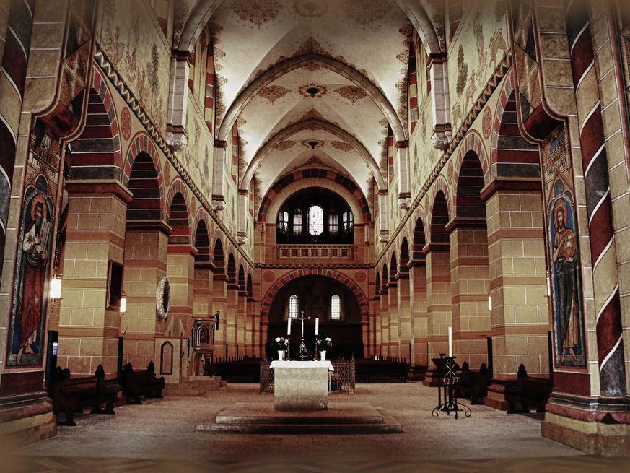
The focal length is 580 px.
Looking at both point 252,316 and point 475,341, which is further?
point 252,316

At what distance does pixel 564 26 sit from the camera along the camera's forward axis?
19.6 feet

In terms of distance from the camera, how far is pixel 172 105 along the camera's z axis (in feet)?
40.2

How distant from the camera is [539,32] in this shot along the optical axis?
597cm

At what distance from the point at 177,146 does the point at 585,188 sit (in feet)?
27.9

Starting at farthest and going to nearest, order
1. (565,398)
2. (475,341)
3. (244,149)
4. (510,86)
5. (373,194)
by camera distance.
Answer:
(373,194)
(244,149)
(475,341)
(510,86)
(565,398)

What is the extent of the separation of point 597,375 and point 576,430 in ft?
1.81

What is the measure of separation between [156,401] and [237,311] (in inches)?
493

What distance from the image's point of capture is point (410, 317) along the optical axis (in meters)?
16.5

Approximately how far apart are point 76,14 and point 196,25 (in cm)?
647

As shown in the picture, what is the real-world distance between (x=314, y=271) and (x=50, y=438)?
22.4 metres

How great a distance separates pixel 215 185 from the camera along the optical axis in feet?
55.7

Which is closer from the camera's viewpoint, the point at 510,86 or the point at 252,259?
the point at 510,86

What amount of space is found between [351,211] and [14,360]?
2381 centimetres

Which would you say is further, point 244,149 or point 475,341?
point 244,149

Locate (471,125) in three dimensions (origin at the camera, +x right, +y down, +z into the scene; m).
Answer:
(2.85, -2.02, 10.49)

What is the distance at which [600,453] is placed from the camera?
4.97 m

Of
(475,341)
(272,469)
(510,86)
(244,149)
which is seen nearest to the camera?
(272,469)

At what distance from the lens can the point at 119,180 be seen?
9143 millimetres

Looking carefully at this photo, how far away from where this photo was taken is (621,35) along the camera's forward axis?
17.1 feet

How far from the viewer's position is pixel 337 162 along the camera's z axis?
2624 cm

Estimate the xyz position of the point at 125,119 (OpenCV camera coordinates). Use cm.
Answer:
(-310, -192, 956)

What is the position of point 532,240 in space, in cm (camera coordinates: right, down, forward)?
(337, 7, 889)
